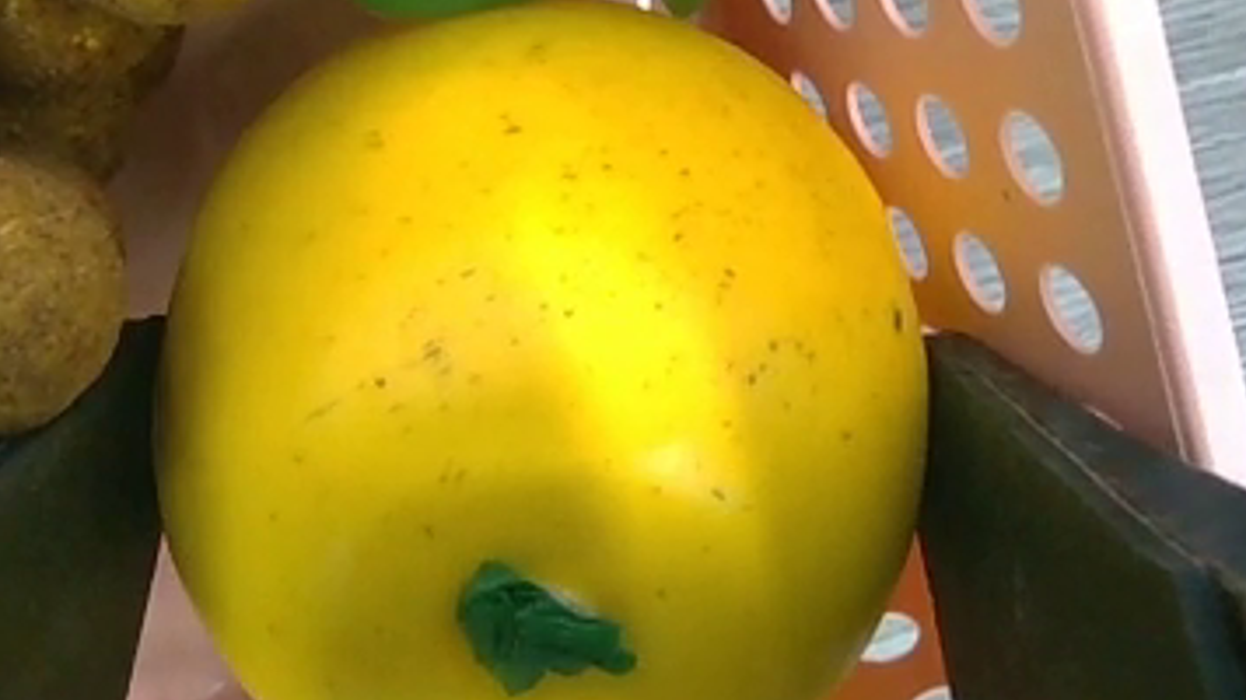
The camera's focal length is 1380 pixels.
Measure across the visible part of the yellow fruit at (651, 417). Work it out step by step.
True size ≈ 6.7 cm
Edge pixels: (162, 383), (923, 437)
Apparent size = √((923 − 162)² + (437 − 383)²) = 763 px
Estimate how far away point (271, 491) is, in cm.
11.0
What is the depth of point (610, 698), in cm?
11.1
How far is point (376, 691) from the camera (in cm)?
11.2
